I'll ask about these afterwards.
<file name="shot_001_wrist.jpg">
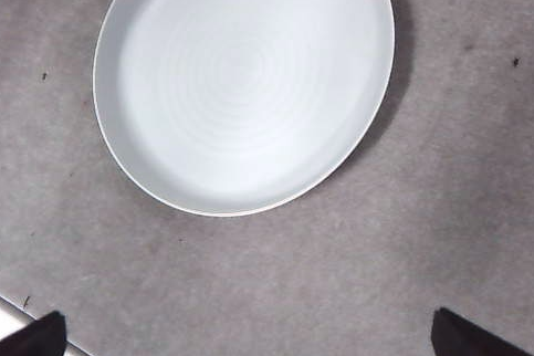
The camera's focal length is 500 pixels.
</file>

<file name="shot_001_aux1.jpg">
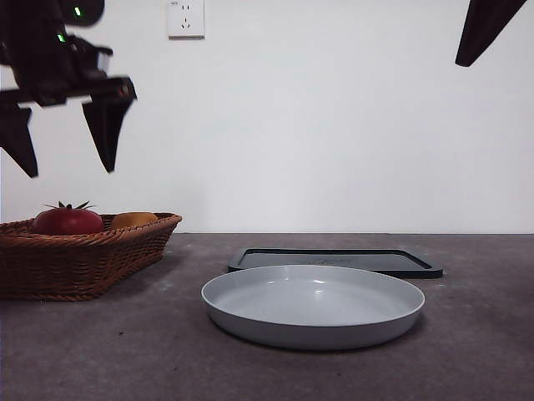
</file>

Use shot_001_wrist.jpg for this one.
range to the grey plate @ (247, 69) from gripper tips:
0.211 m
